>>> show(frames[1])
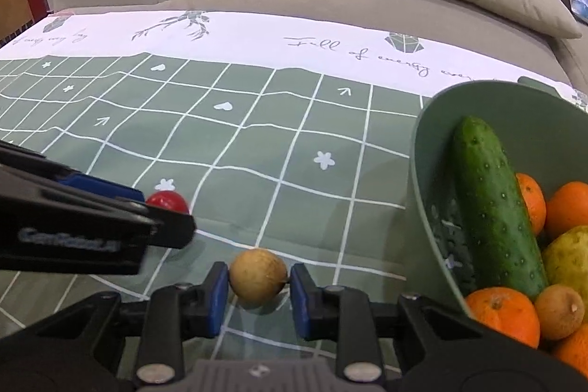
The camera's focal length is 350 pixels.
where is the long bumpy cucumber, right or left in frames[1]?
Right.
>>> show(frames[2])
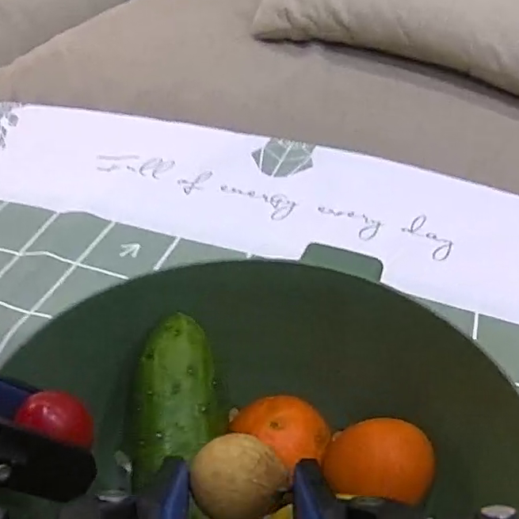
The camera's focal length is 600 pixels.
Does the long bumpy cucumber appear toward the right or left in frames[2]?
Left.
